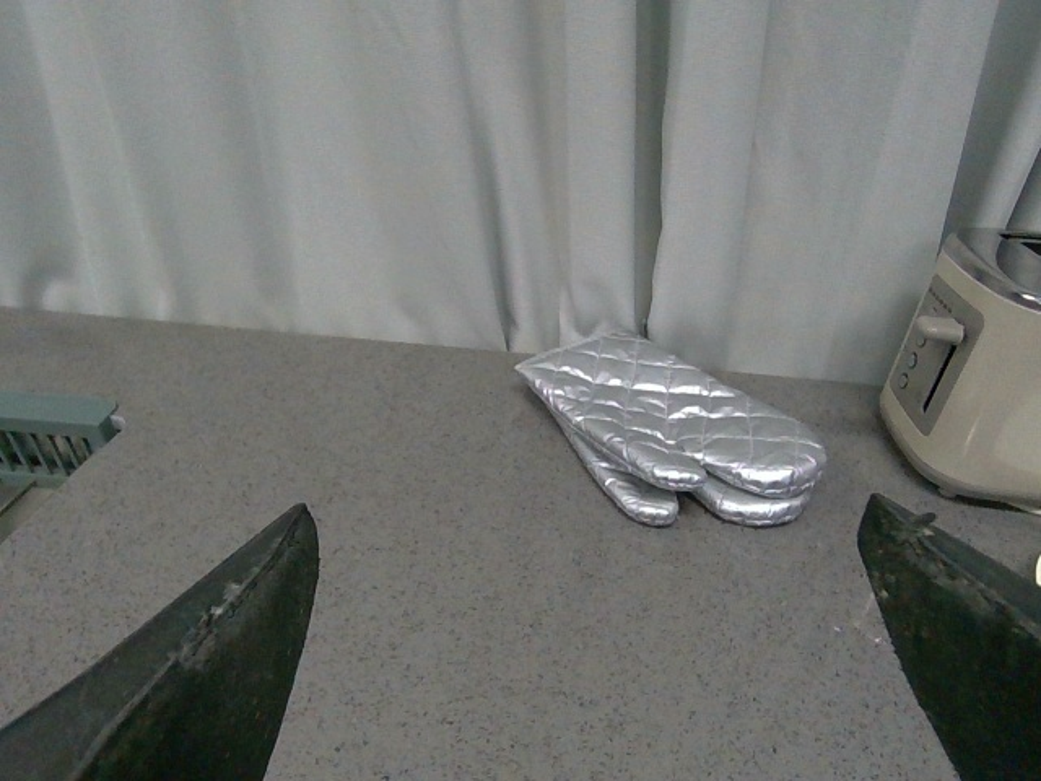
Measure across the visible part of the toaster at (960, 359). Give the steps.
Real span ~ 21.7 cm
Opposite edges: (960, 231), (960, 495)
Span in pixels = 495 - 231 = 264 px
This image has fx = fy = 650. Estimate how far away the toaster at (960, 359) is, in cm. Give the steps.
Distance = focal length * real span / span in pixels = 650 * 21.7 / 264 = 53.4 cm
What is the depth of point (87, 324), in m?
0.761
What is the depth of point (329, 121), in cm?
61.8
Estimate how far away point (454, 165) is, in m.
0.623
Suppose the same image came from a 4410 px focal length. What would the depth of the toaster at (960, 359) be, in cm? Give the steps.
Distance = focal length * real span / span in pixels = 4410 * 21.7 / 264 = 362.5 cm
